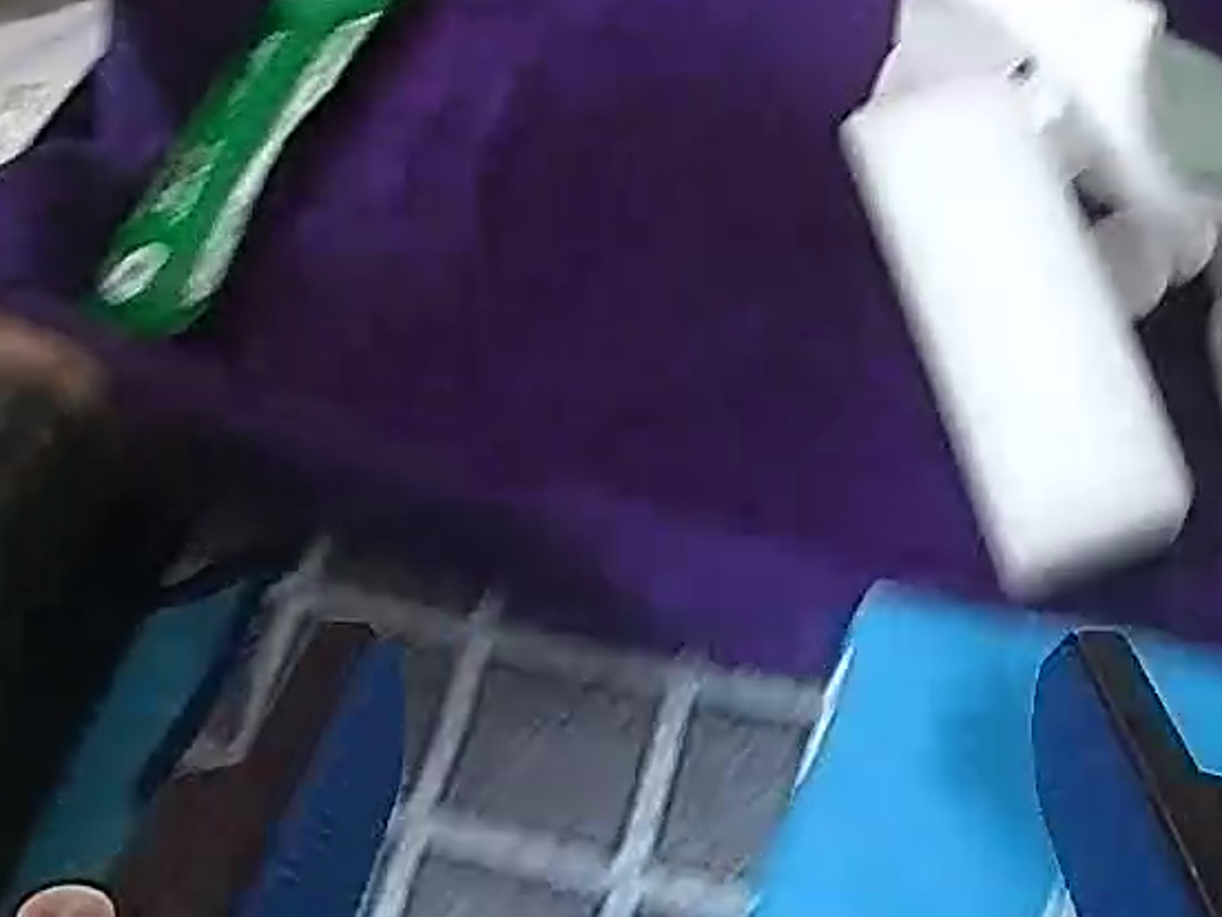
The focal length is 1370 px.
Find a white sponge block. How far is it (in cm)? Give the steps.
Pixel: (1063, 444)
Opposite edges: (923, 359), (1109, 292)
Size in pixels = sqrt((1109 - 923)^2 + (359 - 292)^2) = 198 px
Actual size ≈ 3.1 cm
Depth = focal length * actual size / size in pixels = 1370 * 3.1 / 198 = 21.4 cm
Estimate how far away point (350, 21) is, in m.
0.37
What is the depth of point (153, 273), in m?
0.34
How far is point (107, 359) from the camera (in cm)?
27.2
